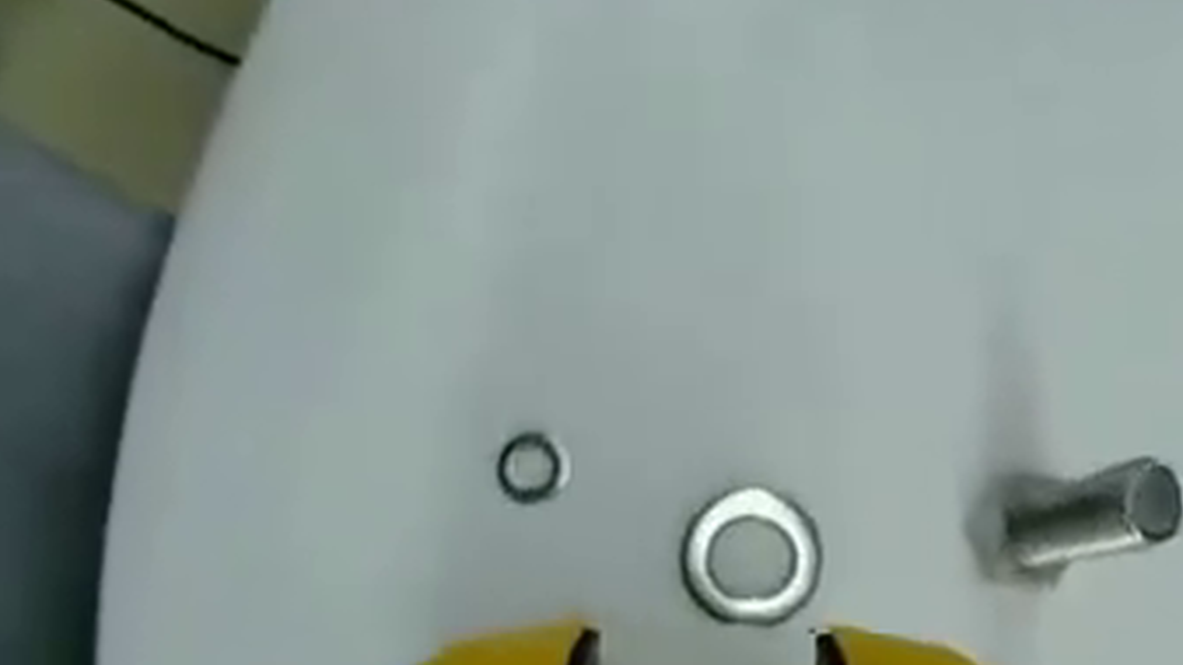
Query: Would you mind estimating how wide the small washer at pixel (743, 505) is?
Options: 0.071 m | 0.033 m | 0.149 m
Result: 0.033 m
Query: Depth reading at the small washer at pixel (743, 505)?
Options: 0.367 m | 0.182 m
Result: 0.182 m
